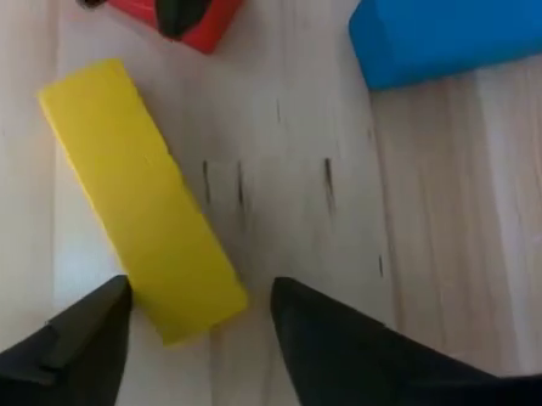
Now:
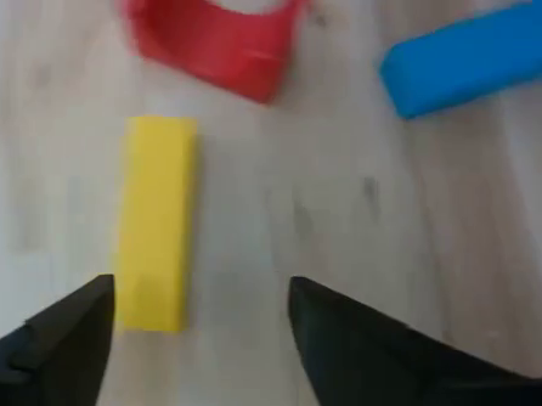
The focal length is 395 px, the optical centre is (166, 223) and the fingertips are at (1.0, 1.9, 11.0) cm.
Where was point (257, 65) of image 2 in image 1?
[212, 6]
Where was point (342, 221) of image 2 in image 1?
[293, 206]
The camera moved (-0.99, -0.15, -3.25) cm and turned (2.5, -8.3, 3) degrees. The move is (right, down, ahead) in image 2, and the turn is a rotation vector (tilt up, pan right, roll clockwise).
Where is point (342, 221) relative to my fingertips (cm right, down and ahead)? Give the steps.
In image 1: (293, 206)
Lens distortion: small
Corrected for the turn = (293, 206) rotated by (-2.5, 8.3, -3) degrees = (359, 214)
Parallax in x = 359 - 342 = 17 px
Pixels from centre = 359 - 166 = 193 px
Depth = (focal length * move right - pixels from centre * move ahead) / parallax = (395 * (-0.99) - 193 * (-3.25)) / 17 = (-391.05 - (-627.25)) / 17 = 236.2 / 17 = 13.9 cm
Right of the camera = (x - centre x) * depth / focal length = (342 - 166) * 13.9 / 395 = 6.2 cm
Down from the camera = (y - centre y) * depth / focal length = (221 - 223) * 13.9 / 395 = -0.1 cm
Offset = (right, down, depth) - fingertips = (6.2, -0.1, 13.9) - (1.0, 1.9, 11.0) = (5.2, -2.0, 2.9) cm
Between the fingers? no
